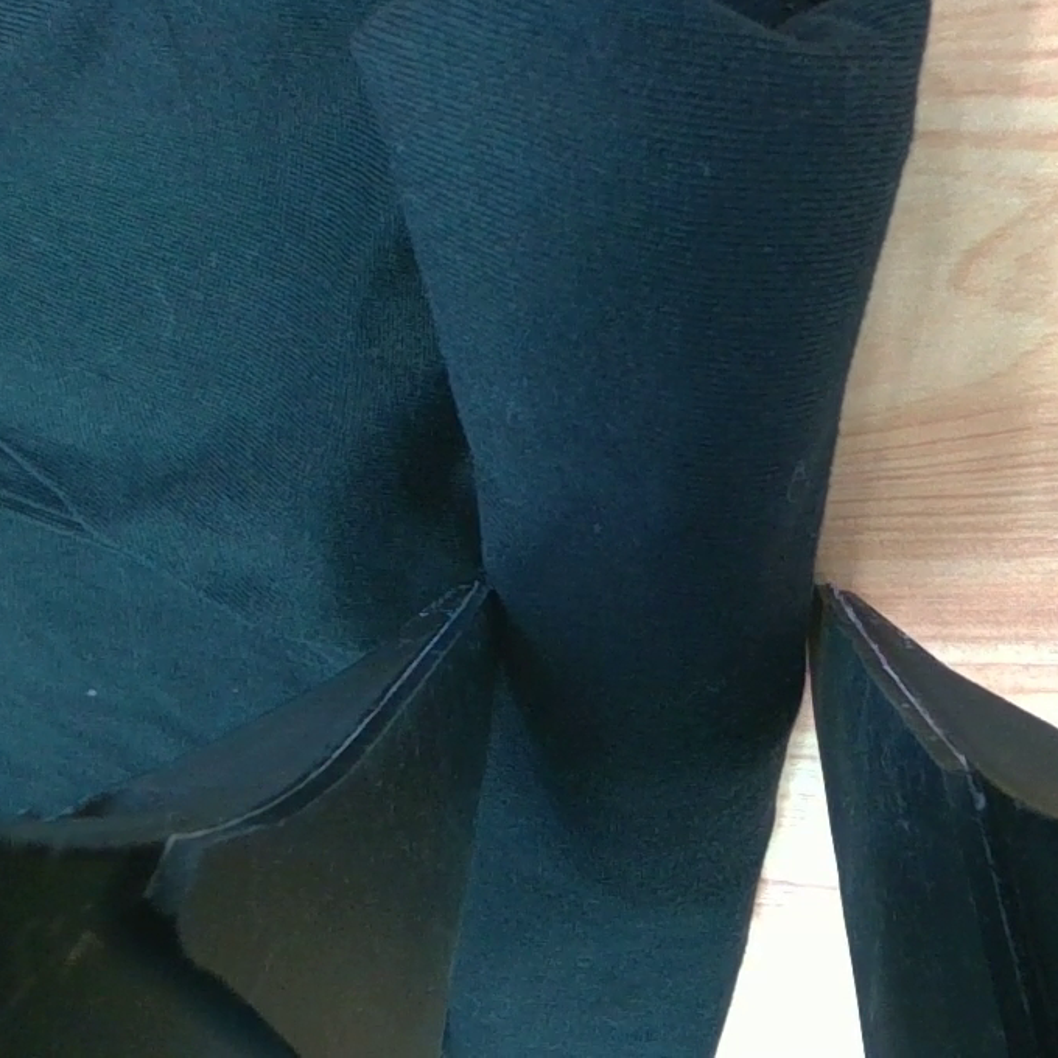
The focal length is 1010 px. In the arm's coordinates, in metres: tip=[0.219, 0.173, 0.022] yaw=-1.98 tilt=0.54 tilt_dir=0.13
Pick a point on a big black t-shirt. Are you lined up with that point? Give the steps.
Big black t-shirt: pixel (24, 288)
Going straight down, the gripper lands at: (650, 609)
Error right in the image ≈ -0.101 m
Error up in the image ≈ 0.044 m
Image right, in the arm's axes = (cos(yaw), sin(yaw)) = (cos(-1.98), sin(-1.98)) = (-0.398, -0.917)
Image up, in the arm's axes = (-sin(yaw), cos(yaw)) = (0.917, -0.398)
Move = error right × image right + error up × image up = -0.101 × (-0.398, -0.917) + 0.044 × (0.917, -0.398) = (0.081, 0.075) m
New position = tip + move = (0.219, 0.173) + (0.081, 0.075) = (0.300, 0.248) m
Length of the move = √(0.081² + 0.075²) = 0.110 m
Lined up (within 0.02 m)? 0.110 ≥ 0.02, so no
